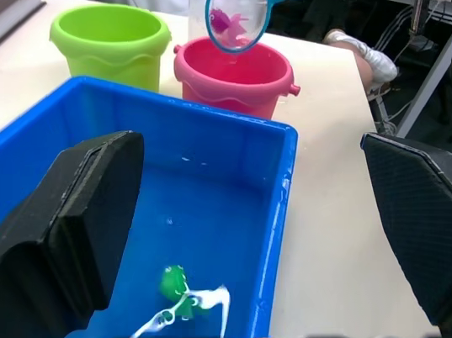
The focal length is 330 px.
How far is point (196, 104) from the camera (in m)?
0.262
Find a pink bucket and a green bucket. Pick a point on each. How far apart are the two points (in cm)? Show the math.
Pink bucket: at (253, 72), depth ~ 34.0 cm
Green bucket: at (82, 30), depth ~ 35.9 cm
Difference in the image plane ~ 19.2 cm
Depth difference = 35.9 - 34.0 = 1.9 cm
Distance = sqrt(difference in the image plane**2 + depth difference**2) = sqrt(19.2**2 + 1.9**2) = 19.3 cm
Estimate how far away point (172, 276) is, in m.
0.205
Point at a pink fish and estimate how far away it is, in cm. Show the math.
Pixel: (225, 26)
Opposite edges: (212, 25), (245, 32)
Span in the image = sqrt((245 - 212)**2 + (32 - 25)**2) = 34 px
Real span ~ 3.2 cm
Depth = focal length * real span / span in the image = 330 * 3.2 / 34 = 31.1 cm
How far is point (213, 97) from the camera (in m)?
0.273
